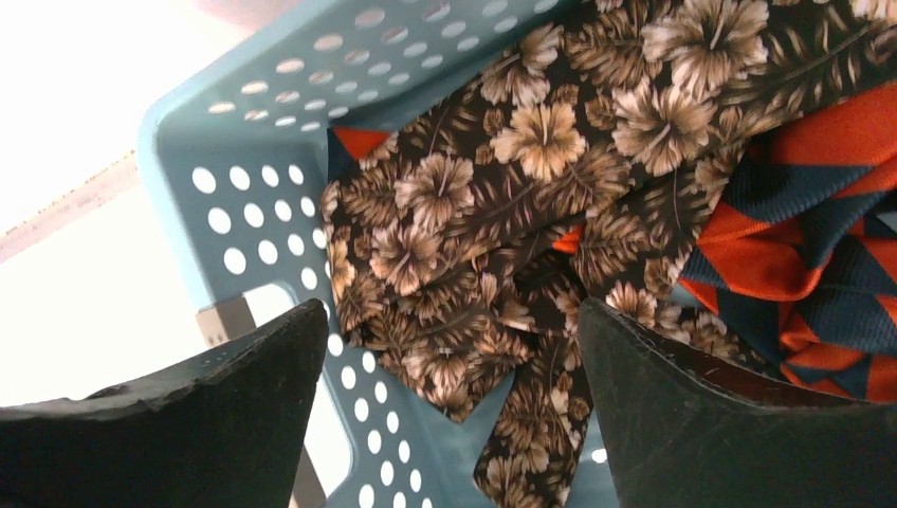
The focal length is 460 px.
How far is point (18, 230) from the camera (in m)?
0.308
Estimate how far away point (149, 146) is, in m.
0.141
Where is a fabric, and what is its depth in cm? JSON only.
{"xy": [589, 137], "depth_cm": 15.1}
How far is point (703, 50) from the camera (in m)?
0.132
